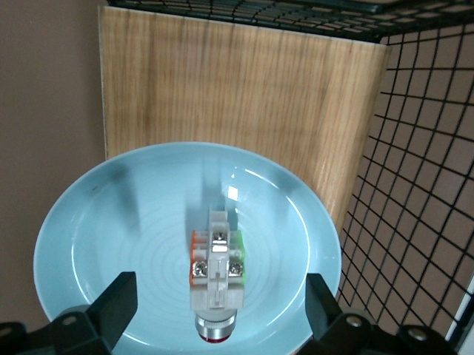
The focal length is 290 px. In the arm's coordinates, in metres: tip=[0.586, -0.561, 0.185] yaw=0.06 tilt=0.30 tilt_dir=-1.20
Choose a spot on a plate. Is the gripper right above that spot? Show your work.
Plate: at (127, 217)
Where the gripper would land: (221, 289)
Gap right in the image ≈ -0.055 m
Gap up in the image ≈ 0.034 m
Image right, in the arm's axes = (cos(yaw), sin(yaw)) = (cos(0.06), sin(0.06)) = (0.998, 0.060)
Image up, in the arm's axes = (-sin(yaw), cos(yaw)) = (-0.060, 0.998)
Move = gap right × image right + gap up × image up = -0.055 × (0.998, 0.060) + 0.034 × (-0.060, 0.998) = (-0.057, 0.031) m
New position = tip + move = (0.586, -0.561) + (-0.057, 0.031) = (0.529, -0.530) m
Length of the move = √((-0.057)² + 0.031²) = 0.065 m
Lined up (within 0.02 m)? 0.065 ≥ 0.02, so no
